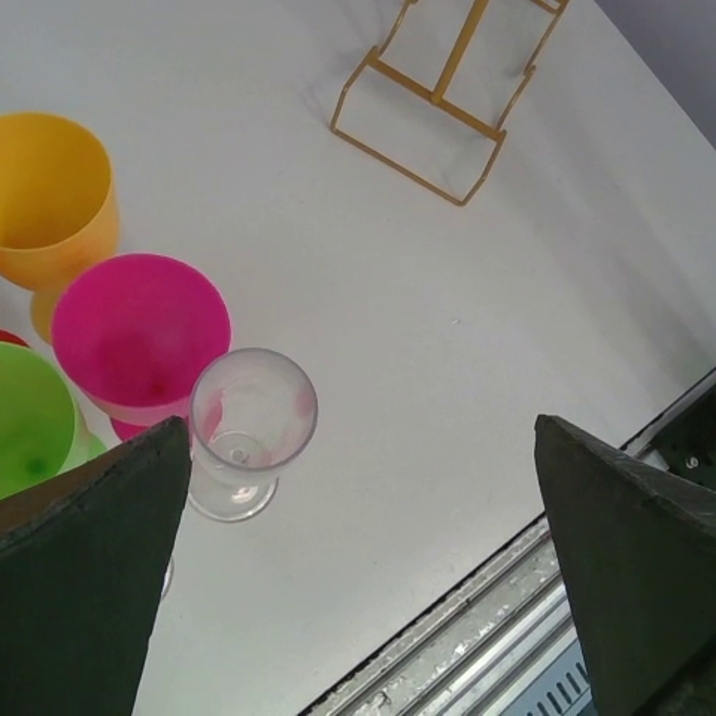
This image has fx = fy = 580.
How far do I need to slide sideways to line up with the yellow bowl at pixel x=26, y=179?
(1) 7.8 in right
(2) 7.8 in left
2
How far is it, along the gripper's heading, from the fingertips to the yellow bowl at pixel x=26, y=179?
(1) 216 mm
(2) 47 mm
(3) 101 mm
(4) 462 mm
1
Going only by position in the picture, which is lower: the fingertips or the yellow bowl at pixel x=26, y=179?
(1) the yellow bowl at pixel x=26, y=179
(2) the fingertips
2
